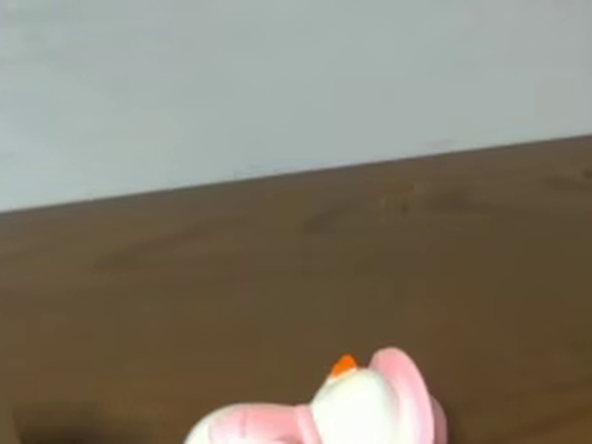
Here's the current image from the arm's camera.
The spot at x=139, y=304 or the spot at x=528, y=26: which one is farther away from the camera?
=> For the spot at x=139, y=304 versus the spot at x=528, y=26, the deeper object is the spot at x=528, y=26.
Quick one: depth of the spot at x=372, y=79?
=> The spot at x=372, y=79 has a depth from the camera of 590 mm.
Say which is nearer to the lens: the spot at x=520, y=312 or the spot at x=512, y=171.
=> Between the spot at x=520, y=312 and the spot at x=512, y=171, the one more in the foreground is the spot at x=520, y=312.
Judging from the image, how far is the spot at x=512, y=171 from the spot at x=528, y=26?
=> In the real scene, the spot at x=512, y=171 and the spot at x=528, y=26 are separated by 102 mm, point to point.
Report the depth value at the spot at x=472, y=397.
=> The spot at x=472, y=397 sits 368 mm from the camera.
